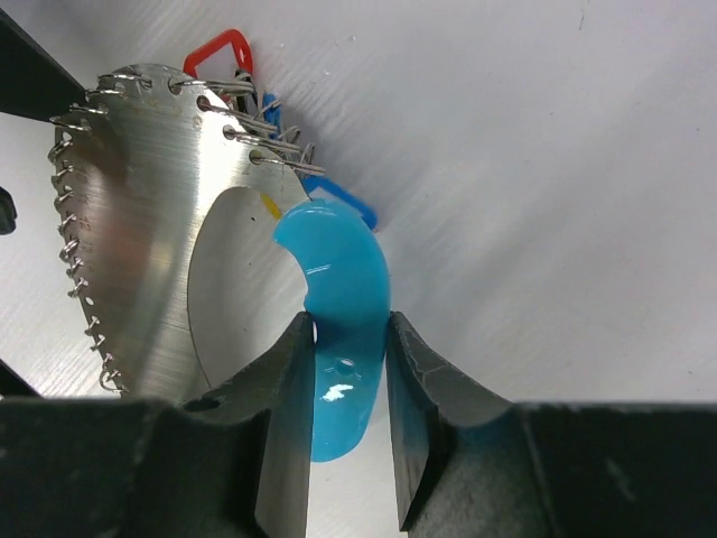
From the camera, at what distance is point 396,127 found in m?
0.183

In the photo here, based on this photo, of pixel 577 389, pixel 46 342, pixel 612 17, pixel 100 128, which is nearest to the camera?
pixel 100 128

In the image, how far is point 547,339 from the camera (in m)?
0.192

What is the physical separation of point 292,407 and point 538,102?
0.157 metres

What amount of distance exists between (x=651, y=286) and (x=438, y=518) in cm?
16.5

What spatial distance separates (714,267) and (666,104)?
70 mm

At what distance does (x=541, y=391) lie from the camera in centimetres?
19.6

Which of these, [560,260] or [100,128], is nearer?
[100,128]

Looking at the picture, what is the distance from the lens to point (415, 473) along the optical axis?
0.242 ft

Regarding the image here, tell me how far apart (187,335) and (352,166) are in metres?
0.096

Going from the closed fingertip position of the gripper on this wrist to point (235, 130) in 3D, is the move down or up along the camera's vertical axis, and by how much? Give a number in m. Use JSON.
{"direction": "up", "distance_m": 0.062}

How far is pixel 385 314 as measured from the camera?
0.442 ft

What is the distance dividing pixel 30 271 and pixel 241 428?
22.1 cm

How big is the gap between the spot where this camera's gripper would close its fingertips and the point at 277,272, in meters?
0.063

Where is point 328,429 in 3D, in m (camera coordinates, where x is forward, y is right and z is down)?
(0.151, -0.010, 0.055)

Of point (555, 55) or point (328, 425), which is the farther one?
point (555, 55)

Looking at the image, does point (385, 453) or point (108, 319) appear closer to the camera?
point (108, 319)

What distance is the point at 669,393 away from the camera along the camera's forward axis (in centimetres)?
19.0

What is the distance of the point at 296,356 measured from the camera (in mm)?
103

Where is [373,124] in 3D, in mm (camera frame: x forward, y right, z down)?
(184, 6, -61)

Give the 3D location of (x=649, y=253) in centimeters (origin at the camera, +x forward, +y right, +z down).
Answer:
(18.2, 12.2, -0.7)

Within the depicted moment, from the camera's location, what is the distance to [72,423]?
0.109 ft

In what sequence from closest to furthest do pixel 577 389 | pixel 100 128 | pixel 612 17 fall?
1. pixel 100 128
2. pixel 612 17
3. pixel 577 389

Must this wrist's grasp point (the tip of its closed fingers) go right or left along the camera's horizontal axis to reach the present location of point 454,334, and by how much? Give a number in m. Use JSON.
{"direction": "right", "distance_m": 0.045}

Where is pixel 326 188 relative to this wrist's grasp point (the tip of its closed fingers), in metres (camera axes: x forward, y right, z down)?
(0.038, -0.012, -0.052)

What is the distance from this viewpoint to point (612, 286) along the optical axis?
185mm

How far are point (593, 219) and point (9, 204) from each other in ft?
0.668
